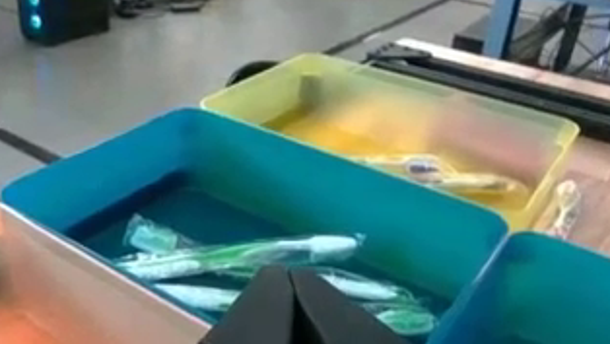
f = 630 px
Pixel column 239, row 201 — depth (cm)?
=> 49.5
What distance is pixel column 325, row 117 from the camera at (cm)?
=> 66.1
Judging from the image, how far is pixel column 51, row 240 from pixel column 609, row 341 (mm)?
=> 314
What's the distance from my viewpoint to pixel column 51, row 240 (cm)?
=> 33.3
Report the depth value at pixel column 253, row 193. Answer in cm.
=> 48.8
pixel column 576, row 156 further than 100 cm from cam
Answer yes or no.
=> No
